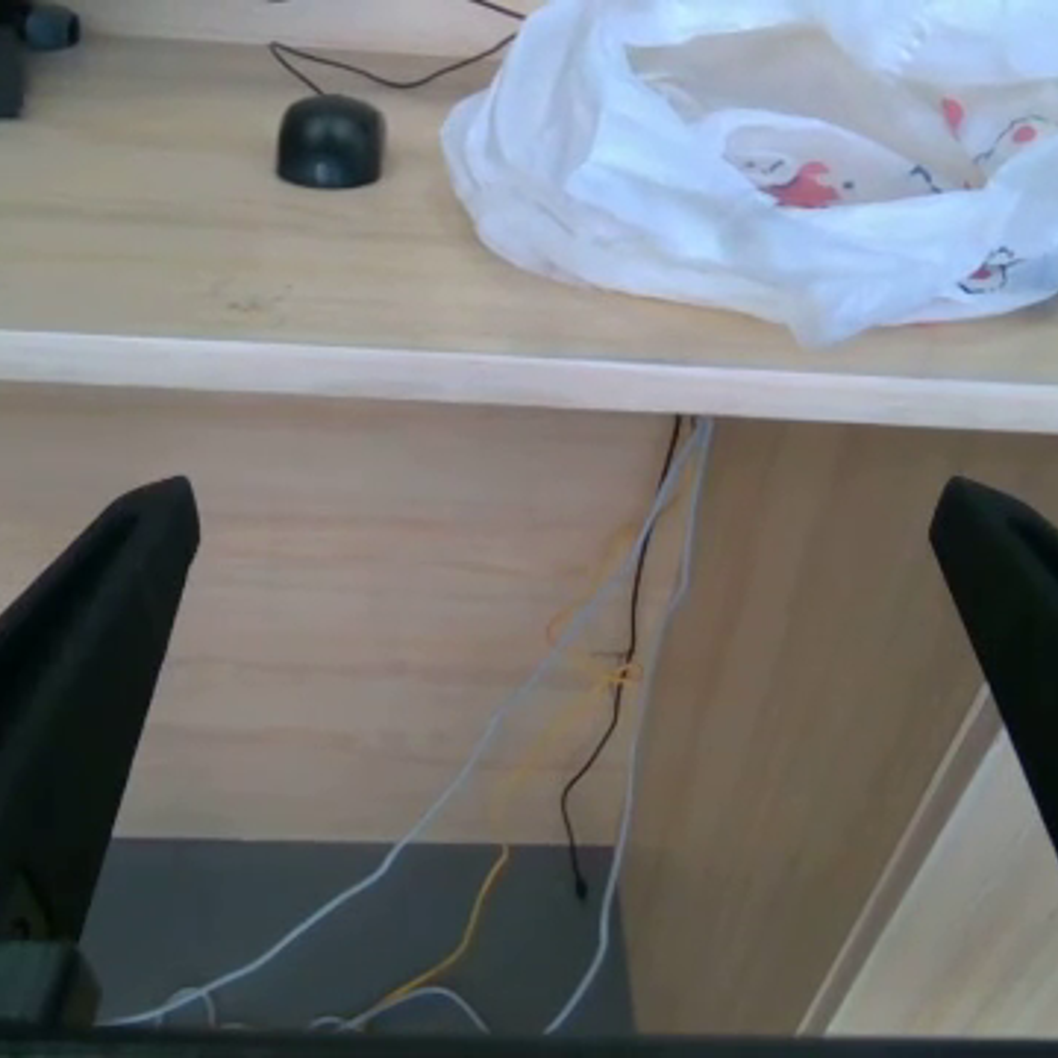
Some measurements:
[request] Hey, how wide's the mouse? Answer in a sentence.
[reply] To fit around the mouse, the fingers should spread 4.8 centimeters.
